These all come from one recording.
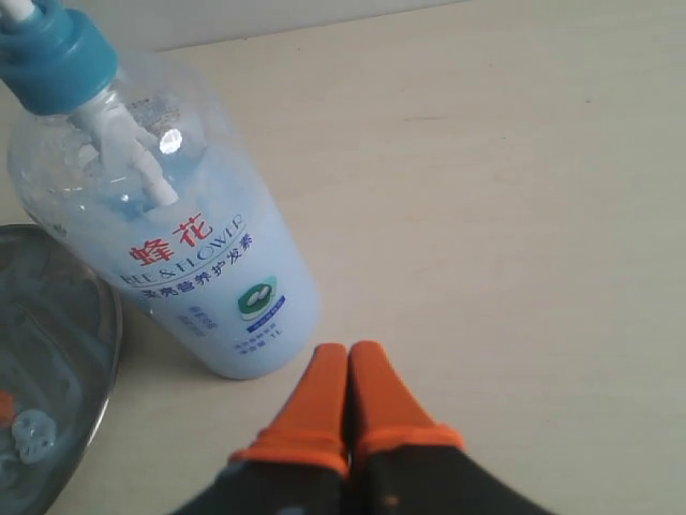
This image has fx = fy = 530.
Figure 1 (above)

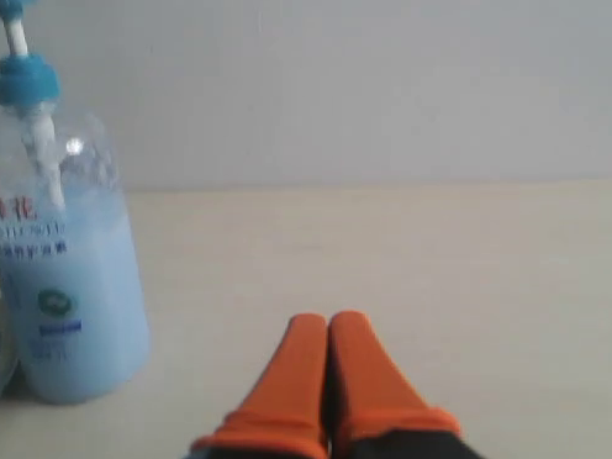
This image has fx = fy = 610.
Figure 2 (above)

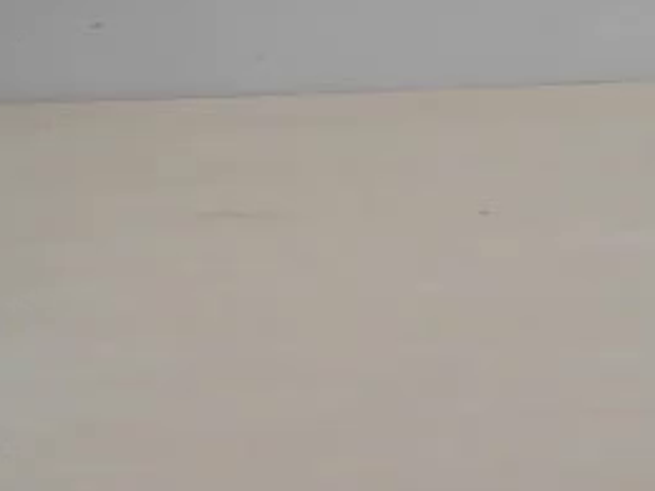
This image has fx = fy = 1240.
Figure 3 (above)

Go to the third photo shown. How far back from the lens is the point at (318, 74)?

0.701 m.

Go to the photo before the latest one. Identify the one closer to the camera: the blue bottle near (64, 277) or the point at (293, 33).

The blue bottle near (64, 277).

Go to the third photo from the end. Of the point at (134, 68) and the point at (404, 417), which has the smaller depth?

The point at (404, 417).

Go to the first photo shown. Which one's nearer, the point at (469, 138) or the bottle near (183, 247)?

The bottle near (183, 247).

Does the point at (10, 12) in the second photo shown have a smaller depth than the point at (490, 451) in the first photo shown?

No.

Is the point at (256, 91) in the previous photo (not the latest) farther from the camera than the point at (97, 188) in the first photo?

Yes.

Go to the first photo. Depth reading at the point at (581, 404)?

0.276 m.

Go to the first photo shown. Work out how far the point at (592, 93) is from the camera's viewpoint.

0.391 m.

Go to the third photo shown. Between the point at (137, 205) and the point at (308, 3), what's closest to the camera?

The point at (137, 205).

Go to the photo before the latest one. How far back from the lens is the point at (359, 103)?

0.670 m.

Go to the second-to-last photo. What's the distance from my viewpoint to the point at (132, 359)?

0.437 m.

